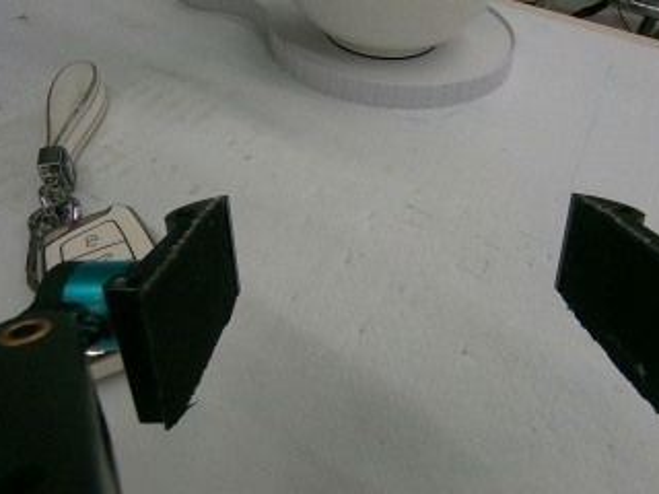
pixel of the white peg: Not visible.
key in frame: Yes.
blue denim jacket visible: No.
